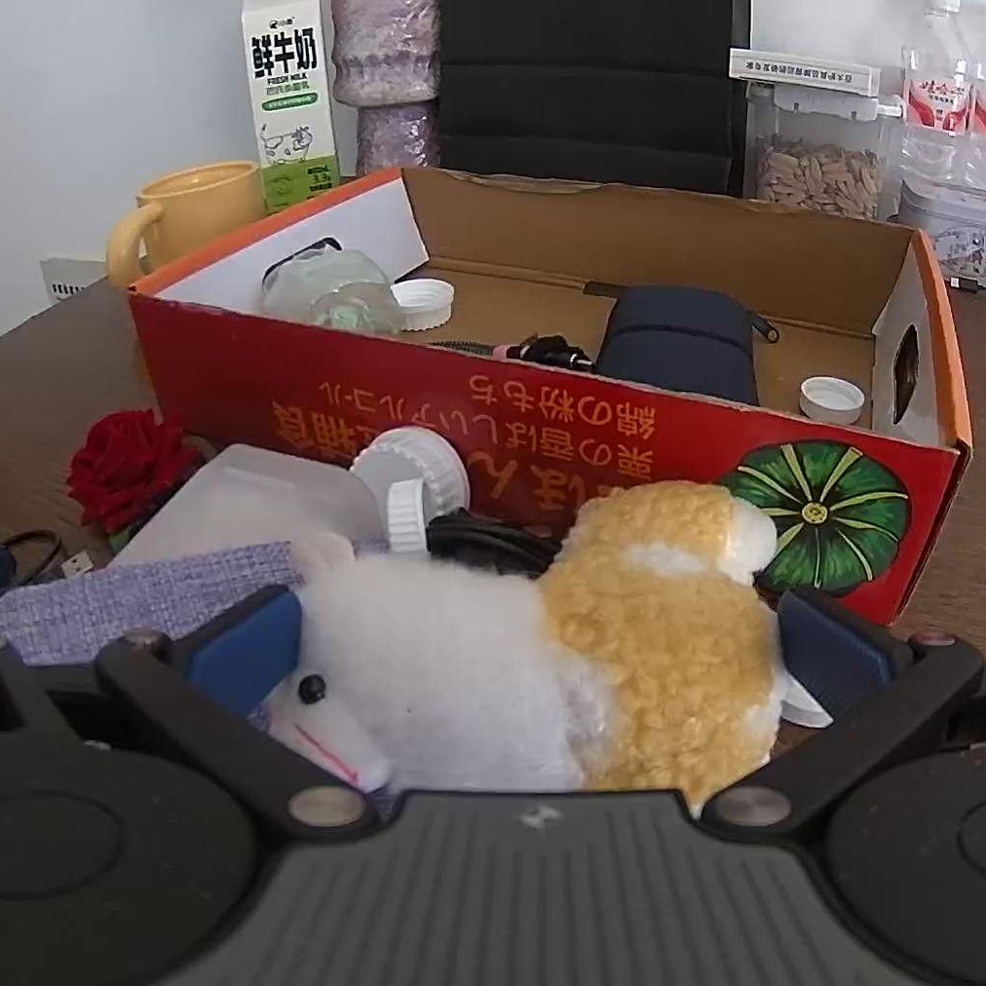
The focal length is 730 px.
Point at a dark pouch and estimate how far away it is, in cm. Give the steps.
Location: (684, 333)
Endpoints: (607, 323), (754, 353)
Size in pixels = √((754 − 607)² + (353 − 323)²) = 150 px
Physical size ≈ 6.9 cm
Distance = focal length × physical size ÷ size in pixels = 730 × 6.9 ÷ 150 = 33.6 cm
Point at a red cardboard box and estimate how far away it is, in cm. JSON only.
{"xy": [445, 392], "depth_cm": 22.8}
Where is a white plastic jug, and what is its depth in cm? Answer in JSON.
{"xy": [270, 499], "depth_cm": 20.3}
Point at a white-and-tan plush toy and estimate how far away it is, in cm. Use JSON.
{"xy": [543, 655], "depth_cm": 12.4}
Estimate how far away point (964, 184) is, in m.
0.50
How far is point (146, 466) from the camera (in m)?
0.25
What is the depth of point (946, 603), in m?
0.22
